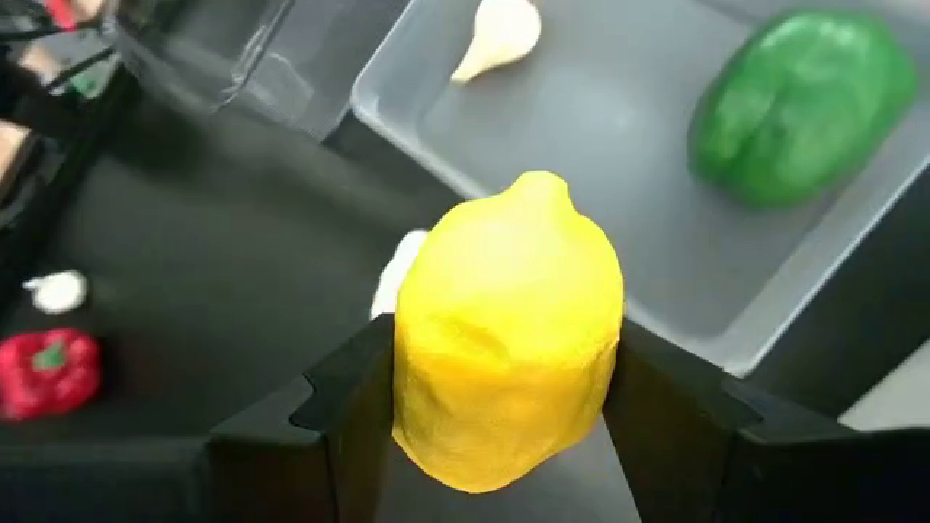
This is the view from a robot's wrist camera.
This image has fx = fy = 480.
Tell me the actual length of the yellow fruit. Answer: I'd put the yellow fruit at 0.061m.
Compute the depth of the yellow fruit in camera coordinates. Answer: Roughly 0.084m from the viewpoint.
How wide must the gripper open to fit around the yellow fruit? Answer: Roughly 0.043m.
